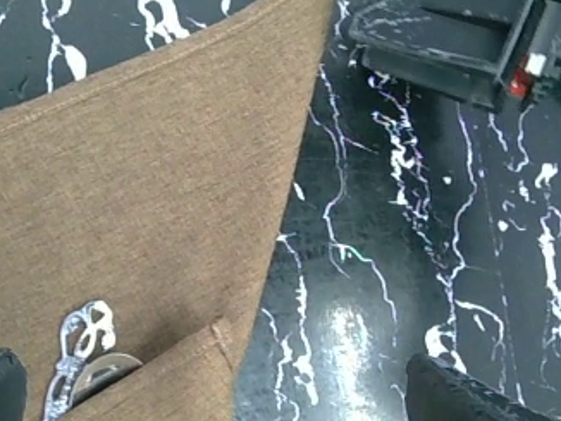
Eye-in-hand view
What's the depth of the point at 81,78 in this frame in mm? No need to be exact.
Roughly 336 millimetres.
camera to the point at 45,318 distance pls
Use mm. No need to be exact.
Looks like 306 millimetres.
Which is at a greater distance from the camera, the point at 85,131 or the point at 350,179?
The point at 350,179.
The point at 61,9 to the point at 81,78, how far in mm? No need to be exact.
Close to 36 millimetres.
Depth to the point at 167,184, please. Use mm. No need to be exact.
The point at 167,184 sits about 344 millimetres away.
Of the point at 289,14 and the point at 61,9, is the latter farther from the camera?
no
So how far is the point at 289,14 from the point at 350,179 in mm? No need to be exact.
99 millimetres
